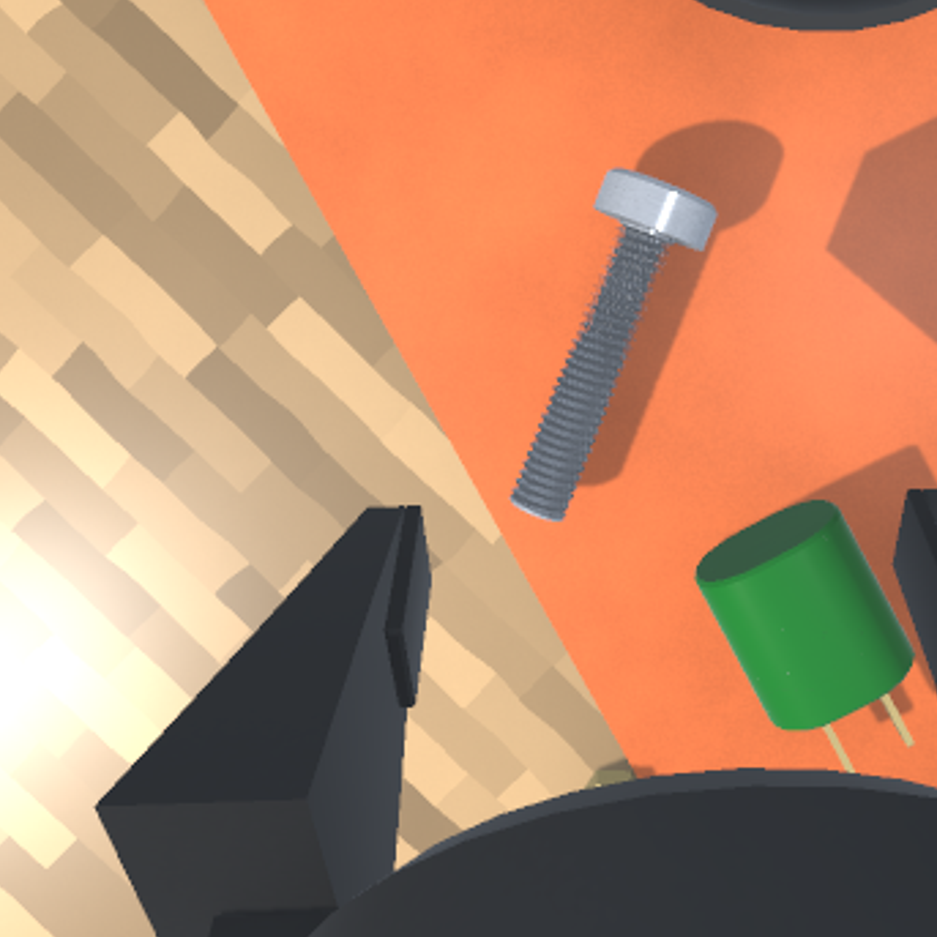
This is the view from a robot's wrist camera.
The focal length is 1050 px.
Measure the sideways offset of the plug from the jaws. Measure in metres. Format: JSON Use signs: + is right. -> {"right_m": 0.03}
Horizontally speaking, is the spot at pixel (678, 594) right of the tool tip? Format: JSON -> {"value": true}
How far in front of the tool tip does the bolt sit along the gripper's pointing direction, ignoring sideways offset? Measure in metres. Format: JSON -> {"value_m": 0.07}
